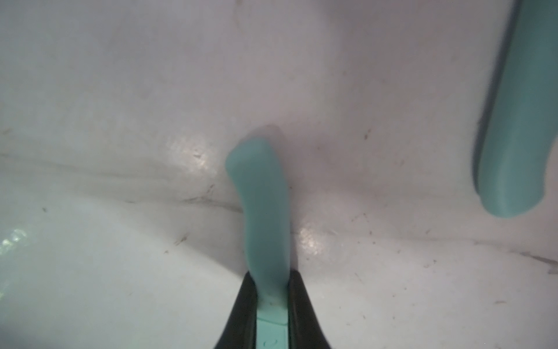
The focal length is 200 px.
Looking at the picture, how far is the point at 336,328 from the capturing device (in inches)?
4.42

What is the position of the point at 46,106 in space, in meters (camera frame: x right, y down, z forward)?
(-0.072, -0.019, 0.061)

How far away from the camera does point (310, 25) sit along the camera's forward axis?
5.5 centimetres

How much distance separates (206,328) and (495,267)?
0.494 feet

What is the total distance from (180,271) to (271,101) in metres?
0.083

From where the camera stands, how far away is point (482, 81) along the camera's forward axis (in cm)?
6.1

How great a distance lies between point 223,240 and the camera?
0.279 feet

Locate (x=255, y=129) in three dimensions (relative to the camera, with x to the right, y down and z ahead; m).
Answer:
(-0.007, -0.013, 0.066)

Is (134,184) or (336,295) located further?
(336,295)

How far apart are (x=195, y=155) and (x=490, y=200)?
0.108 m

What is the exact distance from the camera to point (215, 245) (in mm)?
86

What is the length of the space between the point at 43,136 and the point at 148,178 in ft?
0.112

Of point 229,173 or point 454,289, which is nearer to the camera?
point 229,173

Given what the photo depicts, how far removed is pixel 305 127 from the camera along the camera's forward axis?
66mm

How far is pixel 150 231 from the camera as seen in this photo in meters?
0.082

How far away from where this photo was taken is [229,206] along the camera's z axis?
78 mm
